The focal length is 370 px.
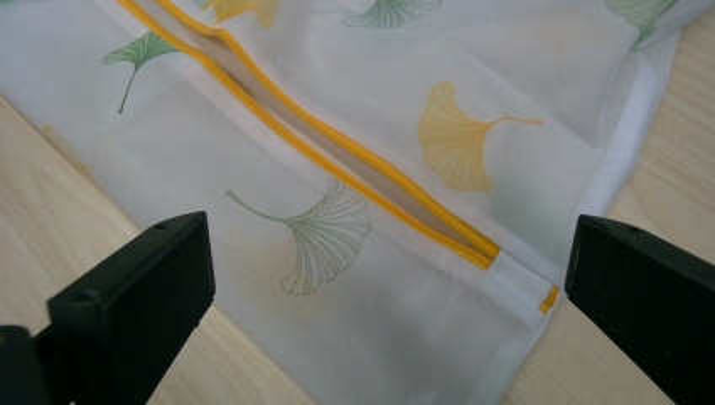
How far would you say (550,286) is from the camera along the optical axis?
0.510ft

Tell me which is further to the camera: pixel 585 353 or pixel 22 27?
pixel 22 27

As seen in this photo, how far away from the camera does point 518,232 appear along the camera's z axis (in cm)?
16.0

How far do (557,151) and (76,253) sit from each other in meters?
0.227

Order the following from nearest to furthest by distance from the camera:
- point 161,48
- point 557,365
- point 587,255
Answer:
point 587,255, point 557,365, point 161,48

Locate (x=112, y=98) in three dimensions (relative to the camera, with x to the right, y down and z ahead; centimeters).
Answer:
(-12.8, -5.4, 19.0)

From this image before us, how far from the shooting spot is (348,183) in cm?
17.1

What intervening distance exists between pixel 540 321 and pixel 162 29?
24.0 cm

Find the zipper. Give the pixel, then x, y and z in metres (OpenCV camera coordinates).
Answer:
(338,159), at (-0.009, -0.020, 0.176)

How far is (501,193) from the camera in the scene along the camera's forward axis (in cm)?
16.4

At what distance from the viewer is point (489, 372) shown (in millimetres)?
147

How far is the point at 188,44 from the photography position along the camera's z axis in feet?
0.650

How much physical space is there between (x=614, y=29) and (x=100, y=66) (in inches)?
10.89

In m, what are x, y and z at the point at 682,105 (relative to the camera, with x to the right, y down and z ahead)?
(0.161, -0.048, 0.180)

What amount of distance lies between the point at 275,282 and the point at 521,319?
105 millimetres

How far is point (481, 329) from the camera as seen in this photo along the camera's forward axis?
0.149m

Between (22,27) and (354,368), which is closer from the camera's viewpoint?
(354,368)

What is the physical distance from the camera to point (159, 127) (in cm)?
18.4
